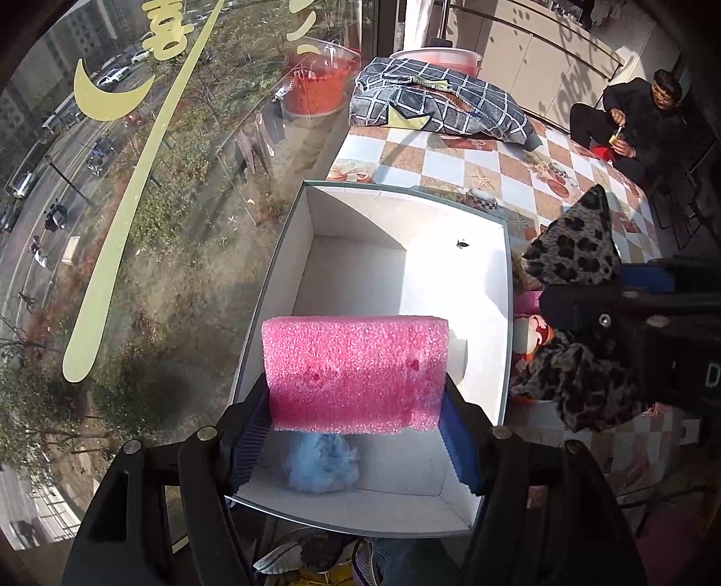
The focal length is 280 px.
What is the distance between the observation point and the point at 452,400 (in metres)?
0.095

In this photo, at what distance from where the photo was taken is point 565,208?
1.185ft

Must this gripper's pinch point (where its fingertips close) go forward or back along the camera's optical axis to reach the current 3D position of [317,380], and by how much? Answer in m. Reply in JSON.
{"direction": "back", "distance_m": 0.030}

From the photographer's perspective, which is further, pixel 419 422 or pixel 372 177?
pixel 372 177

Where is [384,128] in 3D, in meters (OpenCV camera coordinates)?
(0.053, -0.310, 0.405)

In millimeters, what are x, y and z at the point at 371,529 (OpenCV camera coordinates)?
(13, 166, 158)

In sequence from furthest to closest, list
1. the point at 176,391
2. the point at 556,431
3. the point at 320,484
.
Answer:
the point at 176,391 → the point at 556,431 → the point at 320,484

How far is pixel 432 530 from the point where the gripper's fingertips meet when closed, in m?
0.155

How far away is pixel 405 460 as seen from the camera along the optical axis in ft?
0.840

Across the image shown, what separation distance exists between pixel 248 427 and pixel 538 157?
2.021 feet

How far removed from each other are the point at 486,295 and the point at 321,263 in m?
0.189

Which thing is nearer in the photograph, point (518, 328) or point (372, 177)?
point (518, 328)

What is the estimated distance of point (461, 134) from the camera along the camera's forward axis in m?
0.384

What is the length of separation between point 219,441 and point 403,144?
0.460 meters

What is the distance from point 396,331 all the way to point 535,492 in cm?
33.7

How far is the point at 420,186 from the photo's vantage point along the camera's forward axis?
363 mm

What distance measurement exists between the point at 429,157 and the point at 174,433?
134.7 cm

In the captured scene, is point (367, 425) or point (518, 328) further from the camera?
point (518, 328)

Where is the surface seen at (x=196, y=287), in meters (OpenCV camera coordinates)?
(-0.750, -0.096, 1.167)

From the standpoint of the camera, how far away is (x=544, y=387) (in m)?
0.092

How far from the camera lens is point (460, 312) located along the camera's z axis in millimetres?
305

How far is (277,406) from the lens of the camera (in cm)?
10.1

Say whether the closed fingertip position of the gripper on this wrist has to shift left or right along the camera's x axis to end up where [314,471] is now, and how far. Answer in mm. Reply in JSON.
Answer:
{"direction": "left", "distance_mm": 36}

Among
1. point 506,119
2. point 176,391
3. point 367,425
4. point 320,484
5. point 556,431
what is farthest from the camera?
point 176,391

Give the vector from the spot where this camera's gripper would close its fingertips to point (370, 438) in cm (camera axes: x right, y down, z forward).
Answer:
(1.7, 9.9, 13.2)

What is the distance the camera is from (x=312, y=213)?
11.45 inches
